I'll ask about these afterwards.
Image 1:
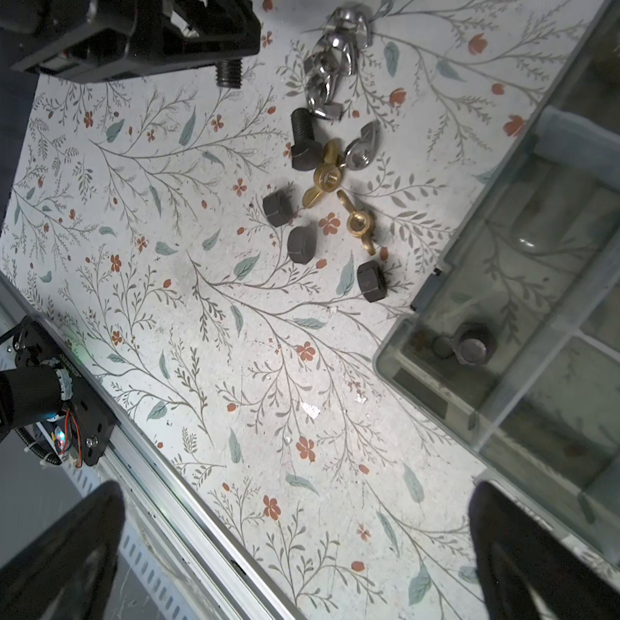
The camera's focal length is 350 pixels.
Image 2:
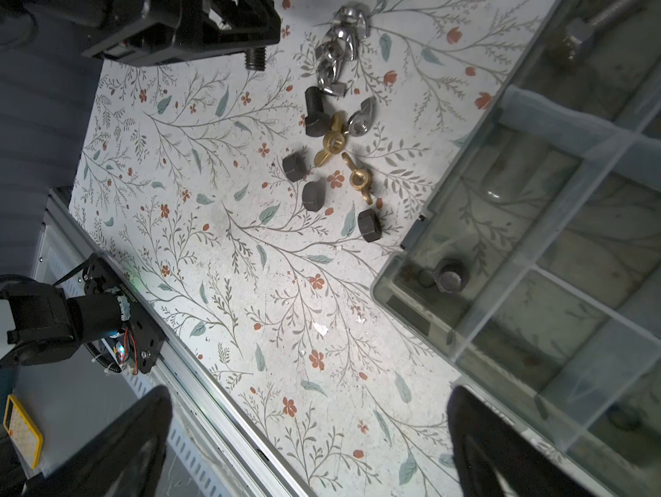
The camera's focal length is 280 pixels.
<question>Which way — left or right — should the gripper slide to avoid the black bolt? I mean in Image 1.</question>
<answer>left</answer>
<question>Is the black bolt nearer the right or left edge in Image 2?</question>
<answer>right</answer>
